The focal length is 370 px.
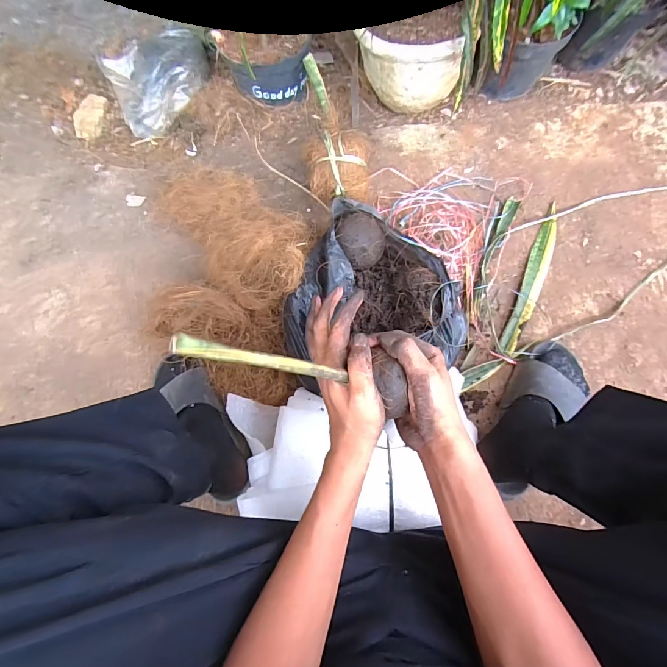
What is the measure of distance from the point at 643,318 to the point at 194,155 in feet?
2.904

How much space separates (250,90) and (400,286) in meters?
0.498

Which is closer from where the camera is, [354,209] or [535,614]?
[535,614]

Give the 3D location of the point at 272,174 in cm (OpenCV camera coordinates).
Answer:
(-12.0, -31.2, 71.9)

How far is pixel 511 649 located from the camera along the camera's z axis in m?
0.268

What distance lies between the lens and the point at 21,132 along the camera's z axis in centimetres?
79.6

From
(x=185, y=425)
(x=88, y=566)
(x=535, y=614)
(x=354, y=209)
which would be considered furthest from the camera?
(x=354, y=209)

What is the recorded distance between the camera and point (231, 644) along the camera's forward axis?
11.01 inches

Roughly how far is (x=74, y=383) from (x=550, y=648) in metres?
0.741

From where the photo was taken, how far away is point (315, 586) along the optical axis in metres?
0.288

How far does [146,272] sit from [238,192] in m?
0.223

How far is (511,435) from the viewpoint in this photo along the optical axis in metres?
0.495

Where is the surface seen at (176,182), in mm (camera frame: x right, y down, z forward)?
(-292, -280, 682)

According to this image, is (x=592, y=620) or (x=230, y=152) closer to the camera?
(x=592, y=620)

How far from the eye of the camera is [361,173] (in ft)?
2.075

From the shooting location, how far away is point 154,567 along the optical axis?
241mm

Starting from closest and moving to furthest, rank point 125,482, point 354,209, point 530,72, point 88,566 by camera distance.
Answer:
1. point 88,566
2. point 125,482
3. point 354,209
4. point 530,72

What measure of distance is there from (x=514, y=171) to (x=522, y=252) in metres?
0.173

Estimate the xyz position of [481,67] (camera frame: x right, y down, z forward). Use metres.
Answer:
(0.265, -0.477, 0.659)

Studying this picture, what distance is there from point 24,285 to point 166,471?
0.582 m

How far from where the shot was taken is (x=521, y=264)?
0.656 meters

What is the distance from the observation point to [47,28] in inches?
34.54

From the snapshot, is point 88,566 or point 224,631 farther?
point 224,631
